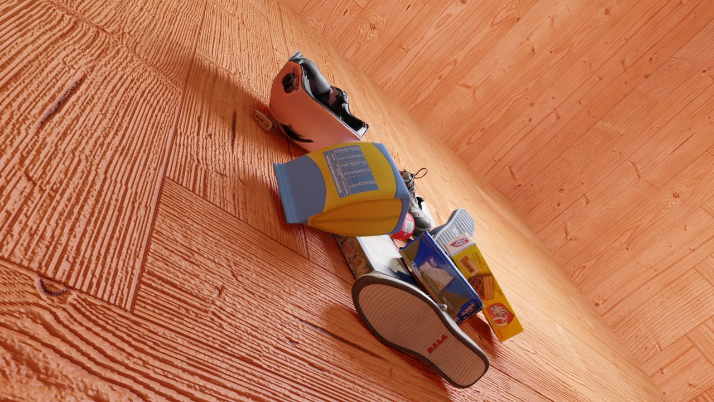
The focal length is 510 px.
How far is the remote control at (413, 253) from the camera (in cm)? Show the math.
Edge pixels: (401, 254), (443, 250)
True size across the line of sight ≈ 9.4 cm
Size in the image = √((443 - 401)² + (254 - 250)²) = 42 px
Depth = focal length · true size / size in the image = 510 · 9.4 / 42 = 114.1 cm
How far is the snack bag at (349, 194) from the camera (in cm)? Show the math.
Edge pixels: (278, 188), (407, 188)
True size across the line of sight ≈ 22.2 cm
Size in the image = 407 - 278 = 129 px
Depth = focal length · true size / size in the image = 510 · 22.2 / 129 = 87.8 cm
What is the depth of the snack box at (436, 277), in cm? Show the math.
Edge pixels: (411, 241), (471, 315)
True size across the line of sight ≈ 18.8 cm
Size in the image = √((471 - 411)² + (315 - 241)²) = 95 px
Depth = focal length · true size / size in the image = 510 · 18.8 / 95 = 100.9 cm
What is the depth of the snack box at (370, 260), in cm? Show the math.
Edge pixels: (334, 235), (417, 286)
True size across the line of sight ≈ 17.9 cm
Size in the image = √((417 - 334)² + (286 - 235)²) = 97 px
Depth = focal length · true size / size in the image = 510 · 17.9 / 97 = 94.1 cm
